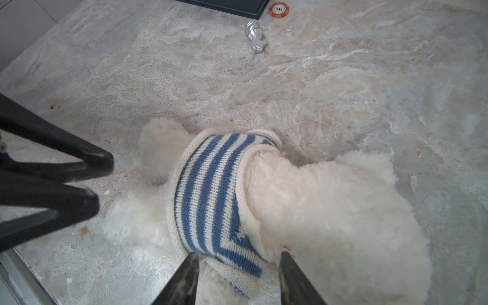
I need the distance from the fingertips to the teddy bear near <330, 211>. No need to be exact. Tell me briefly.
I'd put it at 0.08 m.
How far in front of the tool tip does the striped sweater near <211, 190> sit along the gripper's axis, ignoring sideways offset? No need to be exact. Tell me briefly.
About 0.06 m.
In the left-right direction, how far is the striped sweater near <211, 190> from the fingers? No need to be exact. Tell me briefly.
0.02 m to the left, more or less.
